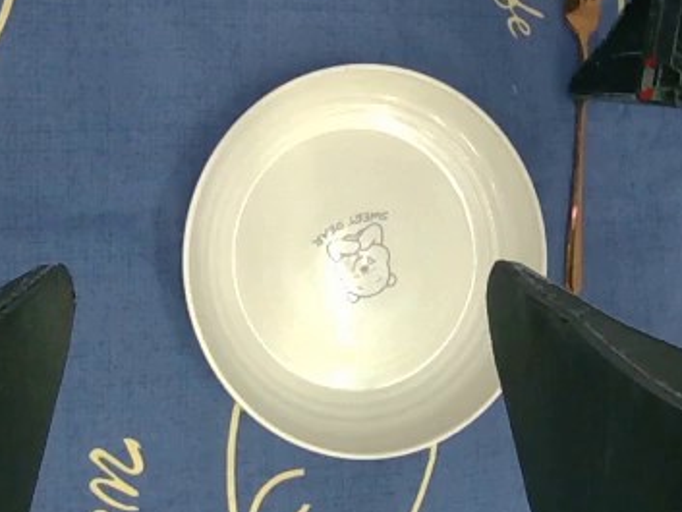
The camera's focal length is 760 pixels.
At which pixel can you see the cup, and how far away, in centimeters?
No cup in this image.
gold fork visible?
Yes.
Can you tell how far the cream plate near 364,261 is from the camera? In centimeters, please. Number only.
40.7
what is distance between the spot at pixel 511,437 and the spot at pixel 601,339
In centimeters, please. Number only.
35.6
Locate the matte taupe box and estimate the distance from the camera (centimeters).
Not in view.
